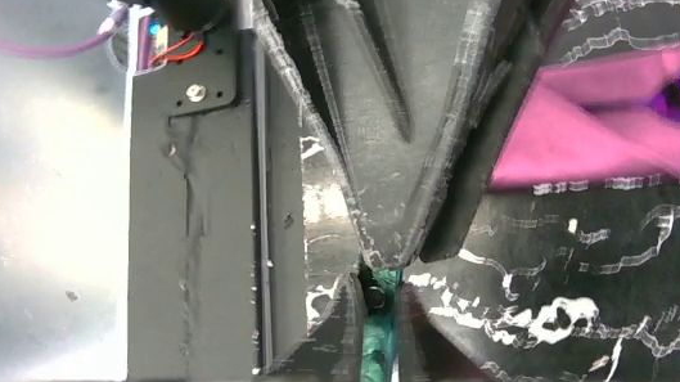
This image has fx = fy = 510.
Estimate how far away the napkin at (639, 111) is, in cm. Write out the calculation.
Actual span: about 8.4 cm
Opposite edges: (636, 52), (644, 175)
Span in the image = sqrt((644 - 636)^2 + (175 - 52)^2) = 123 px
Depth = focal length * actual span / span in the image = 510 * 8.4 / 123 = 34.8 cm
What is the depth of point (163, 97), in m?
0.44
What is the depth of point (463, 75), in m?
0.10
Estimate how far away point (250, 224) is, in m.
0.40
